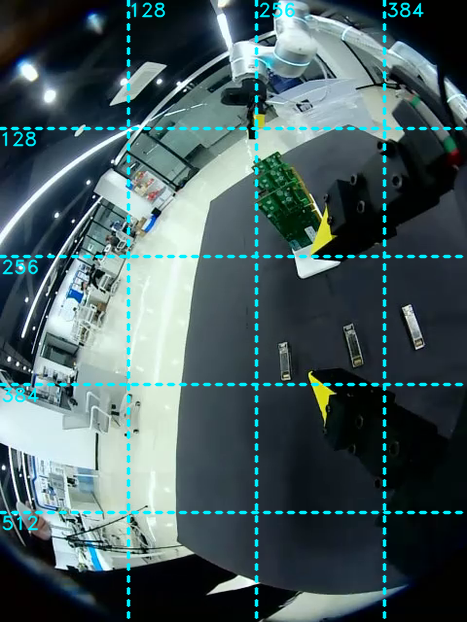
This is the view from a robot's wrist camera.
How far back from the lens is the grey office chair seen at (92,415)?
1.61 m.
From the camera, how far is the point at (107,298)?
4.96 m.
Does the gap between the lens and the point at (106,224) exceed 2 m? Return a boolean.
True
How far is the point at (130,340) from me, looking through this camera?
2.93 m.
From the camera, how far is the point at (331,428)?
0.07 m.
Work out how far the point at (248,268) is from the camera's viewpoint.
0.45 m.
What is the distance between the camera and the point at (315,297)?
0.31 m.
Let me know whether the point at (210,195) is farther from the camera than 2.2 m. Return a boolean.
True
